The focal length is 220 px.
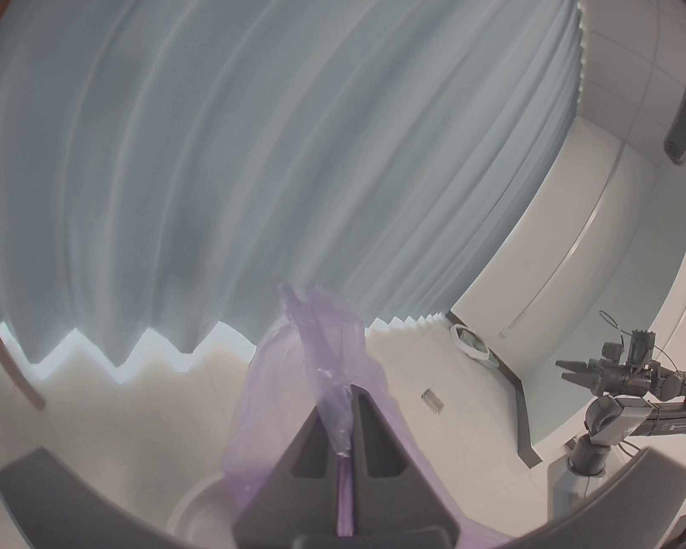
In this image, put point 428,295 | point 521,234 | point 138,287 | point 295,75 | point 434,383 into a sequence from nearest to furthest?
point 295,75, point 138,287, point 434,383, point 428,295, point 521,234

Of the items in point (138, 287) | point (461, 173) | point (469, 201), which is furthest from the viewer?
point (469, 201)

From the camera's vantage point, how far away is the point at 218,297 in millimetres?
441

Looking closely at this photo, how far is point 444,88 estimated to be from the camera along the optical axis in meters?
0.451

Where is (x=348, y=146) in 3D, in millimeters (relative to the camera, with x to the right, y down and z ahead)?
(10, -246, 386)

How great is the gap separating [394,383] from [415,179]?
77.4 cm

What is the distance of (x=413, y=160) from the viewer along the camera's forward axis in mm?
534

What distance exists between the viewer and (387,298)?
0.951 meters

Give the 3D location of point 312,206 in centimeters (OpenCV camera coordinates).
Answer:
(-6.2, -13.6, 42.8)

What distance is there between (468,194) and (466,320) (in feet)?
4.961

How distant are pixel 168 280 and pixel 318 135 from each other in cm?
38.4

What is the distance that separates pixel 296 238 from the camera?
0.451m

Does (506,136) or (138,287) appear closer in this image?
(138,287)

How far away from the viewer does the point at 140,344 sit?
1.266ft

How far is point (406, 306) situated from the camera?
116.7cm

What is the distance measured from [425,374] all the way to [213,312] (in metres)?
0.992

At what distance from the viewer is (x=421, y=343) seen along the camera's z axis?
50.26 inches

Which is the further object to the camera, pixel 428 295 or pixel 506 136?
pixel 428 295

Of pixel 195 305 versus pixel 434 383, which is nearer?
pixel 195 305

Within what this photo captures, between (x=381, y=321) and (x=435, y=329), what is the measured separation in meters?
0.672

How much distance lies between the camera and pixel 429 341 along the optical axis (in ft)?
4.481

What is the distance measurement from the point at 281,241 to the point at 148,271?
0.269 m

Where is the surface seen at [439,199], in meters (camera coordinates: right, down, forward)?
(0.322, -0.251, 0.681)
